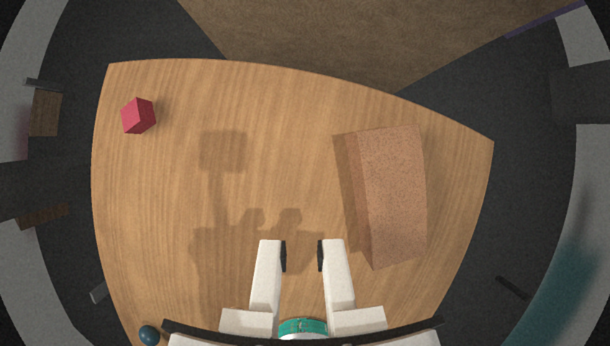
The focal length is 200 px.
Could you estimate how far the box at pixel (389, 193) is from the camera (mm)? No need to be exact. Just the number. 157
Along the gripper's axis, how far is the block at pixel (137, 116) ahead of the jaws (mm)? No need to be exact. Just the number. 87
State the distance between the gripper fingertips and the ball. [mm] No need to be exact. Just the number. 356
how much distance between gripper fingers and the can at pixel (303, 329)
[mm] No need to be exact. Just the number. 156
Should the hand be moved left or right to match up with the box at pixel (389, 193)? right
Using the camera on my hand, how far up or down is point (395, 292) from where I point (mm)? No need to be exact. Just the number. Count up as positive. -142
Is the target, the block at pixel (137, 116), left or right of where the fingers are? left
